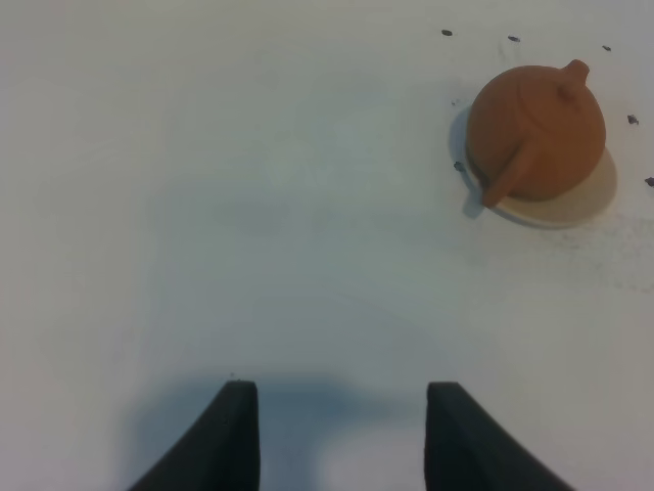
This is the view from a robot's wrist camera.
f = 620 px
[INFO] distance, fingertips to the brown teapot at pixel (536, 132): 0.278m
